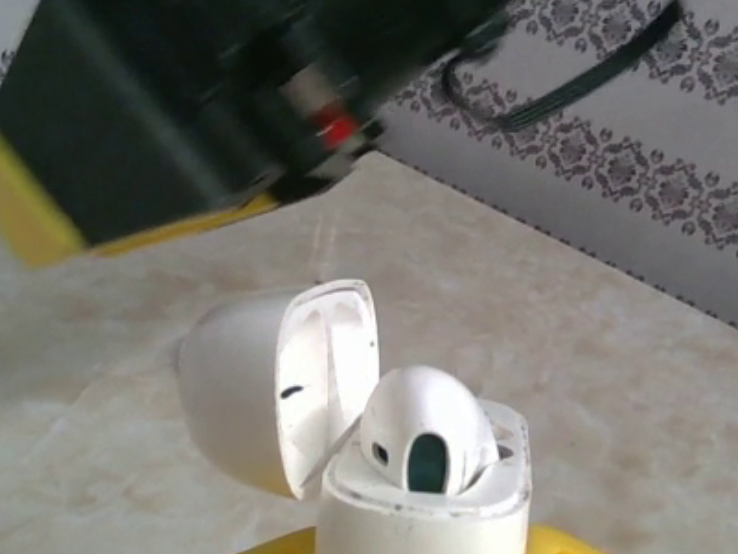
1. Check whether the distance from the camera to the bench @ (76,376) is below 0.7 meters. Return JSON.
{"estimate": true}
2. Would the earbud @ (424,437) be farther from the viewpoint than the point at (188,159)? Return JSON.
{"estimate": false}
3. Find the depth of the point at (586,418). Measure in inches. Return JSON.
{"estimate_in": 19.6}
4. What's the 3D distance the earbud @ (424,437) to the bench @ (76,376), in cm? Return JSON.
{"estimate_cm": 42.1}
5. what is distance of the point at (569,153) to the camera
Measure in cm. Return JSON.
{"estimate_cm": 79.5}
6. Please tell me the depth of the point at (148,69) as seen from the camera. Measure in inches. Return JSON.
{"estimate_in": 6.6}
